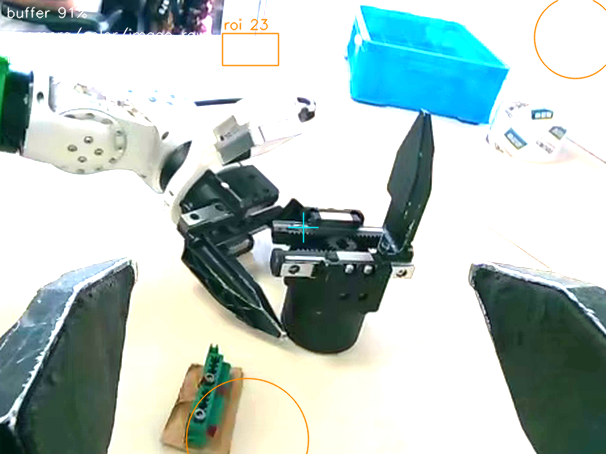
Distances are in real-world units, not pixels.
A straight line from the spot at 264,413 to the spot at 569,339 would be 19.7 centimeters long.
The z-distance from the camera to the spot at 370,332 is 30.5 centimeters.
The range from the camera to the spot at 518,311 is 8.9 centimeters.
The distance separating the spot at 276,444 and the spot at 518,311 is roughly 17.7 centimeters.
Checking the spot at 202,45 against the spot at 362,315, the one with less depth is the spot at 362,315.
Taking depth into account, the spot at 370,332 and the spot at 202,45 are 60.1 centimeters apart.
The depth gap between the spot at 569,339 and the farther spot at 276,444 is 16.1 centimeters.
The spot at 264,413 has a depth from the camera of 24.9 centimeters.
